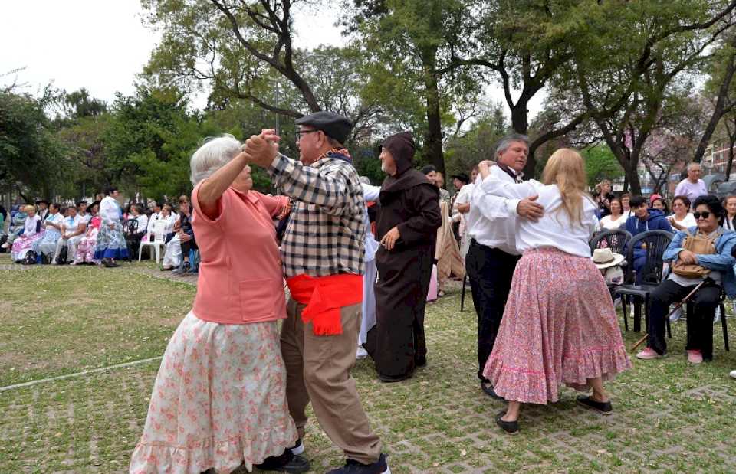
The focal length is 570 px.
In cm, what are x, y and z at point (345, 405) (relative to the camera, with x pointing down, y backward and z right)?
(87, -294, -12)

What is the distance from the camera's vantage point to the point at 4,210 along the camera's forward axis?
834 inches

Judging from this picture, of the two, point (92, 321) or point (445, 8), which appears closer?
point (92, 321)

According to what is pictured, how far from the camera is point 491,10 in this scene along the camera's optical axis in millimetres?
18672

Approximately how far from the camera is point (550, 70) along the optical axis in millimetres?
18359

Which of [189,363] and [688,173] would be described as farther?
[688,173]

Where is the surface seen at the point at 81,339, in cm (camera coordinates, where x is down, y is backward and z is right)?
(119, -665, -333)

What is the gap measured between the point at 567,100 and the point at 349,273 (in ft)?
87.5

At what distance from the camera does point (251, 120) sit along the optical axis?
38.4 metres

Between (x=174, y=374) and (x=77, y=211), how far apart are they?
49.3 feet

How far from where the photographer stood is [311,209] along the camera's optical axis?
9.61 feet

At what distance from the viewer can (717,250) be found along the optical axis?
5.42 meters

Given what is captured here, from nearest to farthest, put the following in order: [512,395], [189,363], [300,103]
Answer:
[189,363] → [512,395] → [300,103]

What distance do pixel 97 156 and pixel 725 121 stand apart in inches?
1586

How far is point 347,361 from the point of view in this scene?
298 centimetres

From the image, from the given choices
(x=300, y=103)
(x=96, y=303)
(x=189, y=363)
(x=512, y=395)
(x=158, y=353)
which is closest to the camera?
(x=189, y=363)

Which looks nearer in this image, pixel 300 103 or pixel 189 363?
pixel 189 363

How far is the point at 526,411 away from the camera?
13.6 ft

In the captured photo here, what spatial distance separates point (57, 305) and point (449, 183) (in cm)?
3387

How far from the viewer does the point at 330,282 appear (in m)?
2.93

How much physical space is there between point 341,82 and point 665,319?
31414mm

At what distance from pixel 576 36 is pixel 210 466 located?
54.6 ft

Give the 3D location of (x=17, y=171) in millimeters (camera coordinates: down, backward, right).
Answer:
(-2391, -20750, -12720)
